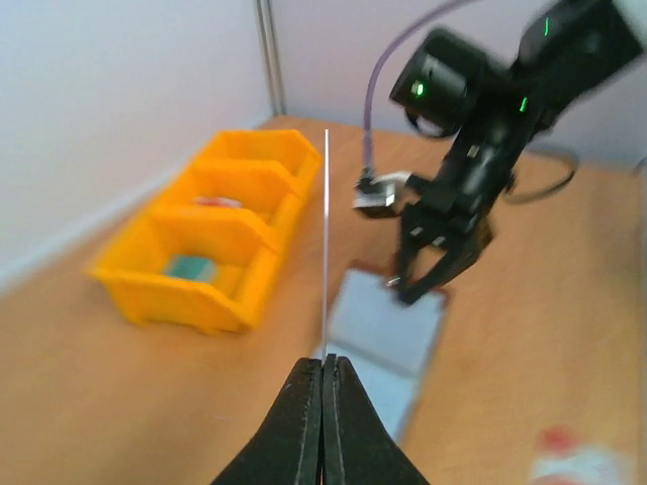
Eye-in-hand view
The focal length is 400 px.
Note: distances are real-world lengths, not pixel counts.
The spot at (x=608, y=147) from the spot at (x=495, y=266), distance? The vector from the spot at (x=608, y=147) to the spot at (x=495, y=266) has a length of 35.6 cm.
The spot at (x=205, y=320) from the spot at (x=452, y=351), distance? The vector from the spot at (x=205, y=320) to the spot at (x=452, y=351) has a length of 25.3 cm.
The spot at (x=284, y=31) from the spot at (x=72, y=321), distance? The vector from the spot at (x=284, y=31) to the spot at (x=72, y=321) has a length of 68.0 cm.
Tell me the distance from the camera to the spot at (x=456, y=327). From the viewpoint of this photo, the spot at (x=456, y=327) is 40.5 cm away.
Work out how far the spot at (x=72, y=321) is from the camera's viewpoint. Measured from the camera, the spot at (x=72, y=321) is 46.0 cm away.
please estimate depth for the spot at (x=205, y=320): By my estimate, the spot at (x=205, y=320) is 41.7 cm from the camera.
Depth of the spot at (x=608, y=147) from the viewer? Seen from the camera, the spot at (x=608, y=147) lies at a depth of 63.5 cm.
